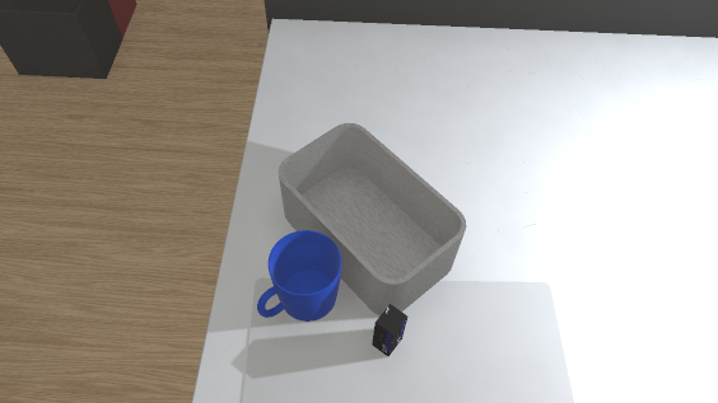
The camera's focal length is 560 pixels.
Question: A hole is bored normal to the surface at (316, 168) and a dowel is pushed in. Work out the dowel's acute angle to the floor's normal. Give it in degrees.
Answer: 90

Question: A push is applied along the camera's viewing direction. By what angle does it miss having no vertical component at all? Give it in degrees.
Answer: 56

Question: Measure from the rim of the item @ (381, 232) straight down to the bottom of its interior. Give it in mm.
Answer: 93

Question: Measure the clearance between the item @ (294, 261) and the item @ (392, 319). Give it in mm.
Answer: 64

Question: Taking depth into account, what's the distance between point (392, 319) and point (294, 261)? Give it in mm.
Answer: 165

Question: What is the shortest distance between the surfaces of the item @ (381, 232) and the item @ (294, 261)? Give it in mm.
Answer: 5

